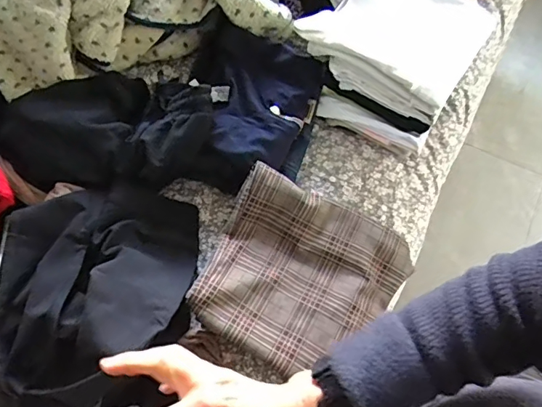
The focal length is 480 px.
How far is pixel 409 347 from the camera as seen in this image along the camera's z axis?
14.11 inches

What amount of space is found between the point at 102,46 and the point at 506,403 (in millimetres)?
764

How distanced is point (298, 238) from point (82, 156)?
37.8 cm

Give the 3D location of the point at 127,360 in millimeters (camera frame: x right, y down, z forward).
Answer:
(-115, 125, 382)

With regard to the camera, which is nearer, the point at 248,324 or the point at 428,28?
the point at 248,324

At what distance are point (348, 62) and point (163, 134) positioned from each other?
33.5cm

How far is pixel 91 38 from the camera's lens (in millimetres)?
802

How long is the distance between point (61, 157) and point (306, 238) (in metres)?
0.43

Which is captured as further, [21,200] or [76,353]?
[21,200]

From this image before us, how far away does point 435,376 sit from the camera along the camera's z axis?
1.165ft

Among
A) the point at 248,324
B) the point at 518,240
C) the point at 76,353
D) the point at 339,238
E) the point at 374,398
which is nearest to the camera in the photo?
the point at 374,398

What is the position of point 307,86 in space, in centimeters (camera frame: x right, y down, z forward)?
(6.8, -21.7, 89.6)

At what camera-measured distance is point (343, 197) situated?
0.87m

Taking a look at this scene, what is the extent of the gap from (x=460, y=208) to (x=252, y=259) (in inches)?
32.21

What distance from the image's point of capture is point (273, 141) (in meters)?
0.84

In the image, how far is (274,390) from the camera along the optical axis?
0.40 meters

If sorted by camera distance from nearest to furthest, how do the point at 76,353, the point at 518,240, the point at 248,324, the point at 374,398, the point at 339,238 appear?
the point at 374,398
the point at 76,353
the point at 248,324
the point at 339,238
the point at 518,240

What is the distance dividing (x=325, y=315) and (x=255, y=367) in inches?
5.55

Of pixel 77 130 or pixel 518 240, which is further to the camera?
pixel 518 240

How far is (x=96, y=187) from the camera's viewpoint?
78.1 centimetres

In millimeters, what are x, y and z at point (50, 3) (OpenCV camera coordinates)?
(-354, -320, 765)

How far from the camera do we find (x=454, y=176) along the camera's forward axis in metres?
1.38

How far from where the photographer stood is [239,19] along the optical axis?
0.87 metres
